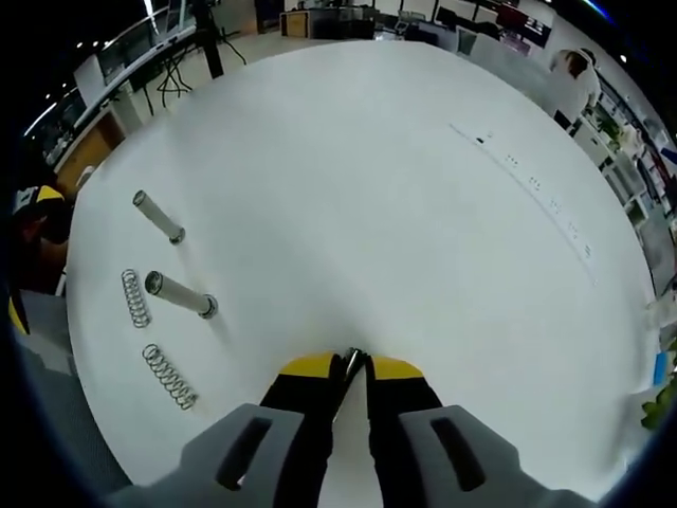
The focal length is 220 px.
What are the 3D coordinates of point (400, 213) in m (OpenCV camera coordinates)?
(0.041, -0.035, 0.167)

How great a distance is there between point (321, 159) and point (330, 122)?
66 mm

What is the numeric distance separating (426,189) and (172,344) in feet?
0.780

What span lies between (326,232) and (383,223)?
0.139 feet

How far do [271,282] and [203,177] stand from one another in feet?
0.447

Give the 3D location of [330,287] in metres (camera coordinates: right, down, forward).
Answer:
(-0.010, 0.018, 0.142)

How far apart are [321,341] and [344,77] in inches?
14.64

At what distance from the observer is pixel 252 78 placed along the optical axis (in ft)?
0.924

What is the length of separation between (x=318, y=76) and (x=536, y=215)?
0.372 metres

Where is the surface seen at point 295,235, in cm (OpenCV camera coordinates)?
(-3.6, -1.6, 15.5)

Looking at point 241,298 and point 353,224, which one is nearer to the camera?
point 241,298

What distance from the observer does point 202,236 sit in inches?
5.97

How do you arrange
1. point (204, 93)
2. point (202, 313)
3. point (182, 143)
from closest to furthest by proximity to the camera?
point (202, 313)
point (182, 143)
point (204, 93)

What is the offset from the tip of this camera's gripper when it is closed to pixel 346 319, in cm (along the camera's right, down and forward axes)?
(-0.4, -2.5, 0.9)

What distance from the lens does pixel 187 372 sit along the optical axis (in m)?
0.111

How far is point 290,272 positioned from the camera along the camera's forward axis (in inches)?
5.67

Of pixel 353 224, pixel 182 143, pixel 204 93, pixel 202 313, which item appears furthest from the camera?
pixel 204 93

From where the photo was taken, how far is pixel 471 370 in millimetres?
122

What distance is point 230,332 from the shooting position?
12.5 cm

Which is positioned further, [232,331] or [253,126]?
[253,126]

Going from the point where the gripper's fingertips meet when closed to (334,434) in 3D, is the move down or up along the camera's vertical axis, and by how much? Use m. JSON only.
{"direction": "down", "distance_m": 0.044}

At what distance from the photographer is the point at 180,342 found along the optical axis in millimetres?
118

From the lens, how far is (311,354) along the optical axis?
0.125 meters

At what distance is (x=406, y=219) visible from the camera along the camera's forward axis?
0.542 ft

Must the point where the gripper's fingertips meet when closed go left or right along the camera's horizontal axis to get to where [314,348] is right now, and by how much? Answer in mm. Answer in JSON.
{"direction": "left", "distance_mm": 23}

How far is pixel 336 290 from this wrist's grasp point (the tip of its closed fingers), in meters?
0.046

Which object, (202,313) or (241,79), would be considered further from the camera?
(241,79)
